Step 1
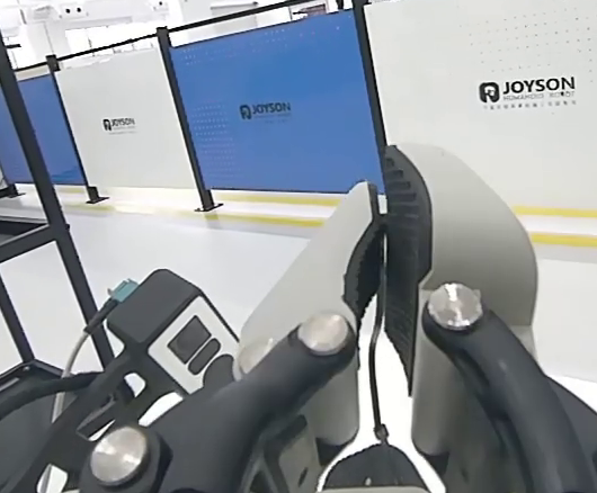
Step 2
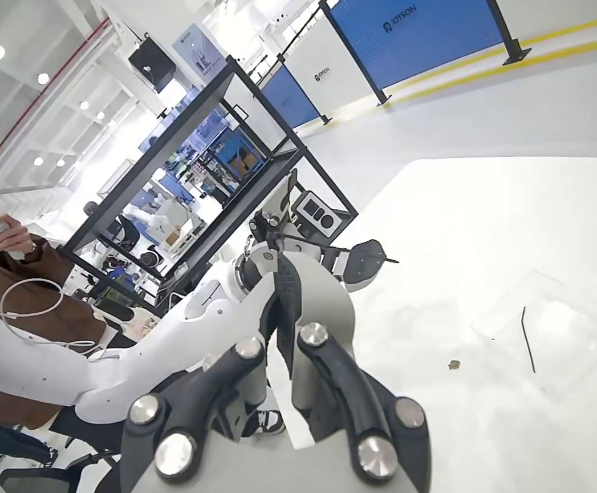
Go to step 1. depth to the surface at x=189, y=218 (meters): 2.99
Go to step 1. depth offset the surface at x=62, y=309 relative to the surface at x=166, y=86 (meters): -0.45
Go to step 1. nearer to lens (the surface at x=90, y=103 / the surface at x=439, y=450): surface at x=439, y=450
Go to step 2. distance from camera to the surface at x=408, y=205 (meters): 0.58
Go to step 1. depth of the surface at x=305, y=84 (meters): 2.33
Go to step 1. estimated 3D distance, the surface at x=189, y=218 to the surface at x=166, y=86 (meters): 0.69
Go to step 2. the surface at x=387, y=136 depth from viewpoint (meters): 2.28
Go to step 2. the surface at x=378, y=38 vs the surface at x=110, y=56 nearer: surface at x=378, y=38
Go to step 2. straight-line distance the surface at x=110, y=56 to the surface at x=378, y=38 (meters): 3.71
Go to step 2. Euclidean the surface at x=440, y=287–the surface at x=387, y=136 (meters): 2.15
